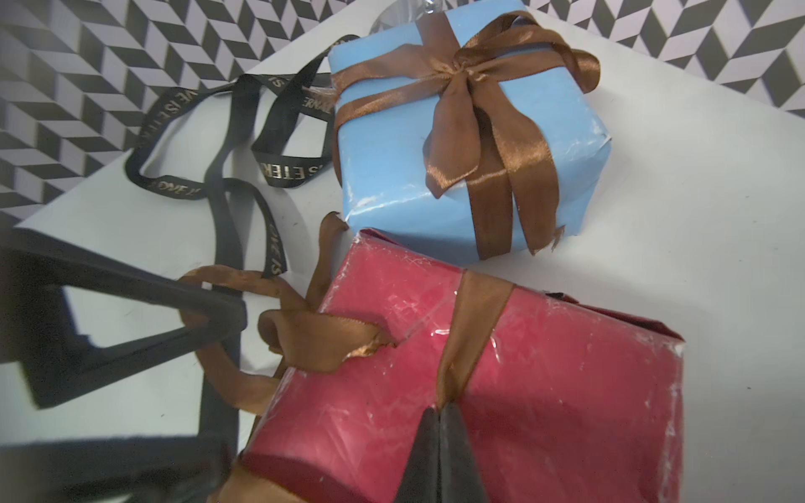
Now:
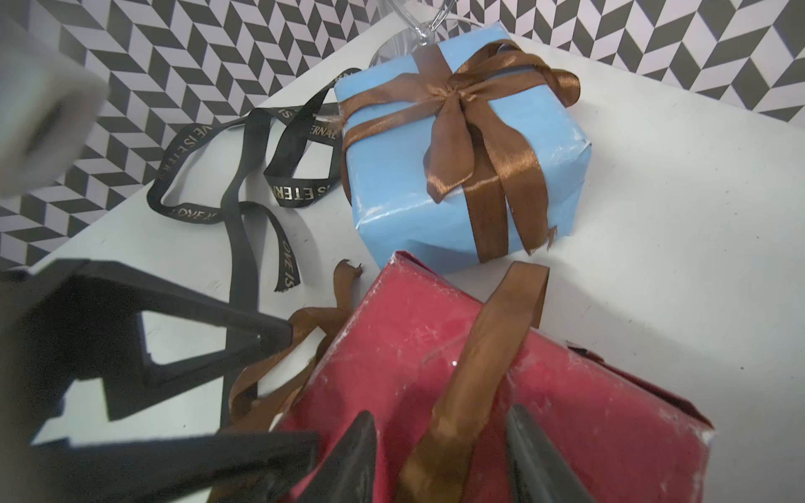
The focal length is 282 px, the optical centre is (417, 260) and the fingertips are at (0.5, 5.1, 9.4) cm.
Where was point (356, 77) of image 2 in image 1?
[353, 45]
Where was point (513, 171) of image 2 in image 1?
[523, 165]
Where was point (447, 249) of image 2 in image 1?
[445, 244]
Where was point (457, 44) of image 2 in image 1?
[467, 13]
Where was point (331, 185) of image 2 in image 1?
[324, 165]
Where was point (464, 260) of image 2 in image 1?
[462, 257]
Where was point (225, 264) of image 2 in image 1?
[208, 245]
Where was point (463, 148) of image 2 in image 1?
[468, 136]
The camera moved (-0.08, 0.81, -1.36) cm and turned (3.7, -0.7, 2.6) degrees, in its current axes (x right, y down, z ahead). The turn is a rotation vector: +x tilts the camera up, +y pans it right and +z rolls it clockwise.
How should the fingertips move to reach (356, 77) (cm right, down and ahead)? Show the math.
Match in image 1: (353, 45)
Lens distortion: small
With the camera's turn undone = (353, 45) rotated by (-3.7, 0.7, -2.6) degrees = (351, 76)
Disparity in x = 351 − 356 = -5 px, too small to triangulate
Estimated depth ≈ 21.5 cm
Right of the camera ≈ -4.7 cm
Down from the camera ≈ -13.1 cm
From the fingertips = (right, down, depth) − fingertips = (-4.7, -13.1, 21.5) − (0.5, 5.1, 9.4) = (-5.2, -18.2, 12.1) cm
Would the fingertips close on that exact spot? no
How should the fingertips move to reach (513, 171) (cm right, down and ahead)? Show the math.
Match in image 1: (523, 165)
Lens distortion: small
With the camera's turn undone = (523, 165) rotated by (-3.7, 0.7, -2.6) degrees = (521, 180)
Disparity in y = 180 − 171 = 9 px, too small to triangulate
Estimated depth ≈ 15.2 cm
Right of the camera ≈ 5.2 cm
Down from the camera ≈ -4.5 cm
From the fingertips = (right, down, depth) − fingertips = (5.2, -4.5, 15.2) − (0.5, 5.1, 9.4) = (4.7, -9.6, 5.8) cm
Would the fingertips close on that exact spot? no
